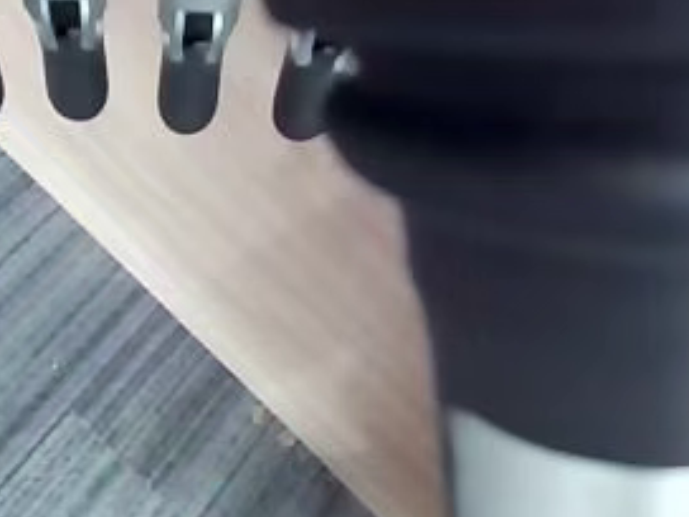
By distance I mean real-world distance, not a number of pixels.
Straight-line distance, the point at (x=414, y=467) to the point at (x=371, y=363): 10.1 cm.
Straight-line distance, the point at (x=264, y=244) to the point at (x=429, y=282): 54.8 cm.
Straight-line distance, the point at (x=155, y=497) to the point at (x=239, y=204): 24.0 cm.
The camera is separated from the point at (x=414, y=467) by 65.9 cm.
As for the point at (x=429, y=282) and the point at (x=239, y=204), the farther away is the point at (x=239, y=204).
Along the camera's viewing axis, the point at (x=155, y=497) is 57.9 cm out.
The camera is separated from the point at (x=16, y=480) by 52.3 cm.
